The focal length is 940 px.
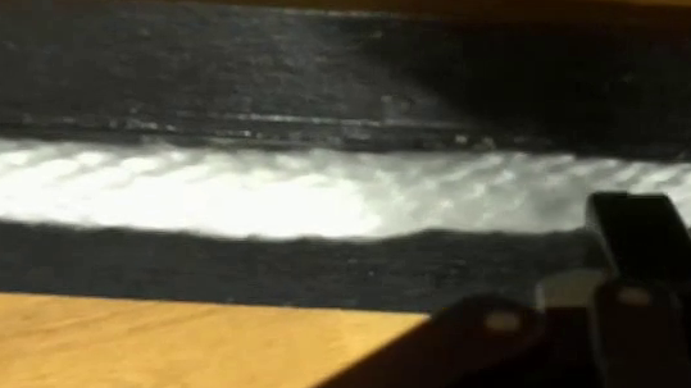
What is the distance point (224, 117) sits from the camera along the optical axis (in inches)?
6.87

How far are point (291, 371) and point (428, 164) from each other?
13.4 centimetres

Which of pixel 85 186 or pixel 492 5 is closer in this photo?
pixel 492 5

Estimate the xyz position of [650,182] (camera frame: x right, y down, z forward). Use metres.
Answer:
(0.055, -0.002, 0.166)

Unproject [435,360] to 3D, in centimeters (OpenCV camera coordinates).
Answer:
(1.1, 2.0, 11.1)

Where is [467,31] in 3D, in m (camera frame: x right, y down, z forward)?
(0.021, -0.028, 0.157)

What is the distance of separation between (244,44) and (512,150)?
0.051m

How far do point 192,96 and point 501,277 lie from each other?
0.221 feet

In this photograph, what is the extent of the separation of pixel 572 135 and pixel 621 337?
0.059 meters

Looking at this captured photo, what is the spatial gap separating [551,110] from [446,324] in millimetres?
58

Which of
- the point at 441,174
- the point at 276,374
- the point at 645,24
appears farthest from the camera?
the point at 276,374

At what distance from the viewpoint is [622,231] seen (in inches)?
5.77

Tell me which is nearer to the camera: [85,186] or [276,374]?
[85,186]

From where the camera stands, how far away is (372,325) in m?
0.274

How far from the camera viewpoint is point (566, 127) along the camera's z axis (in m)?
0.163

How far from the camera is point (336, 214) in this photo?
18.1cm

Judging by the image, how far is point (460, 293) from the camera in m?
0.186

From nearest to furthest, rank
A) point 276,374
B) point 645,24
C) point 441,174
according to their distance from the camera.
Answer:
point 645,24, point 441,174, point 276,374

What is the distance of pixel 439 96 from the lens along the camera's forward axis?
0.540 ft

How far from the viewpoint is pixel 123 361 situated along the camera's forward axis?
0.964 ft

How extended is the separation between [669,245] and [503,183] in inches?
1.52

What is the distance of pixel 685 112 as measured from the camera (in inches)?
6.19

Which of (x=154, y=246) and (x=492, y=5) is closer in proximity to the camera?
(x=492, y=5)
